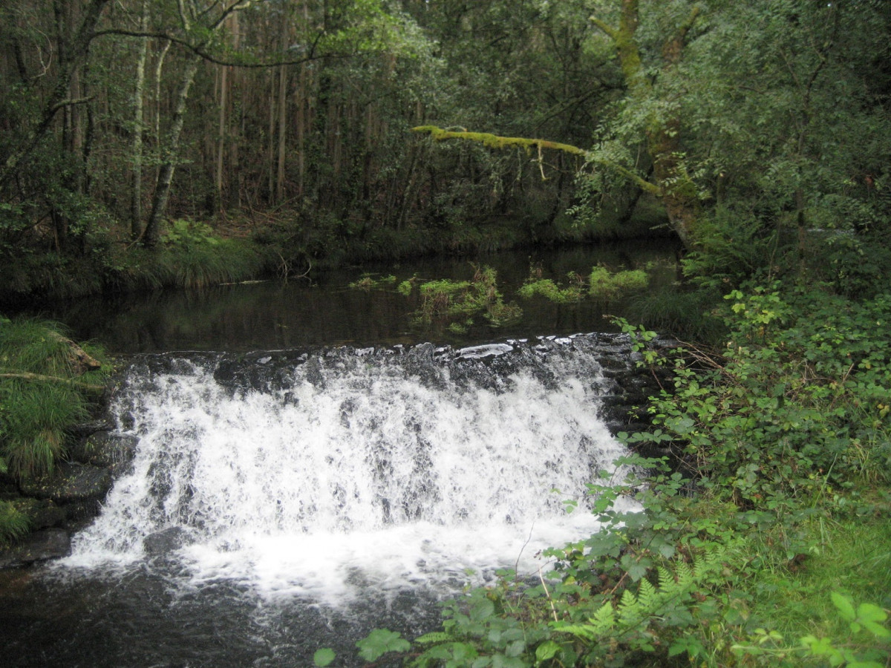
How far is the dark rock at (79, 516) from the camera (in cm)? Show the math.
Edges: (61, 507), (101, 507)
True size ≈ 36.0 cm
Size in the image = 101 − 61 = 40 px
Focal length ≈ 650 px
Distance = focal length × true size / size in the image = 650 × 36.0 / 40 = 585.0 cm
